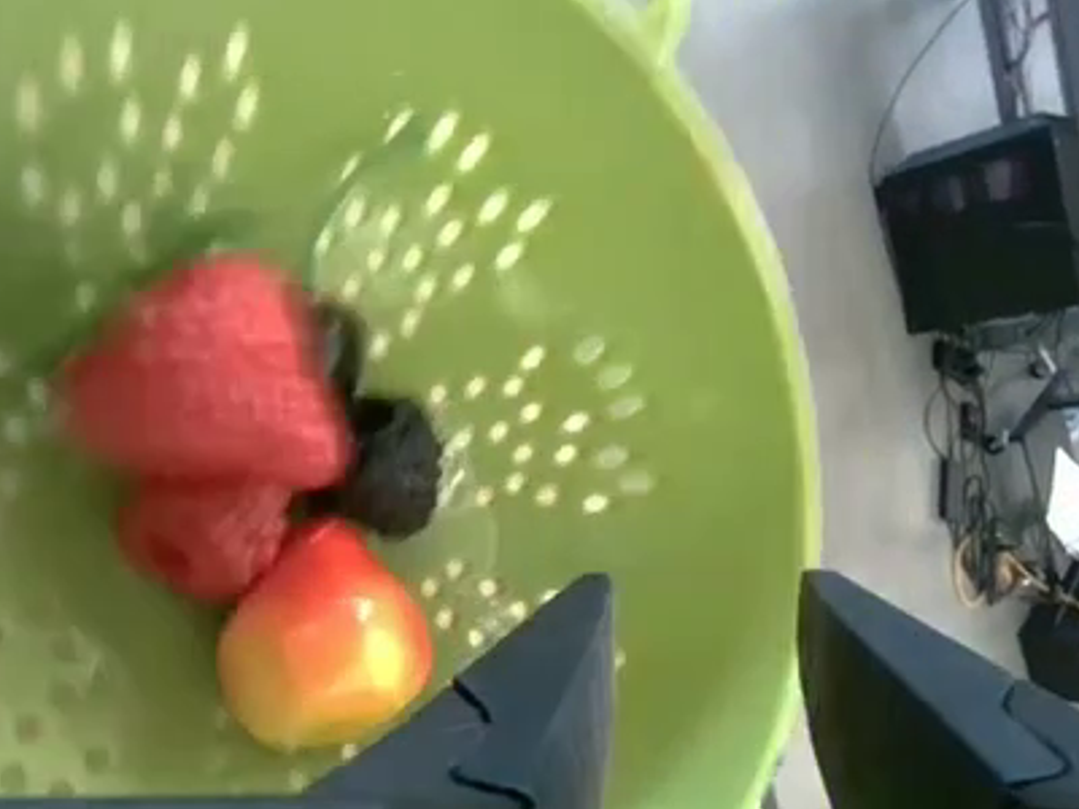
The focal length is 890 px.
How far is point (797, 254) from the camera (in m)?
2.066
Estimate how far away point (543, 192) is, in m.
0.157
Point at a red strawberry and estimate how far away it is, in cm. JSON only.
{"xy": [200, 403], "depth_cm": 11.2}
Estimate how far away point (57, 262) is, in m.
0.119
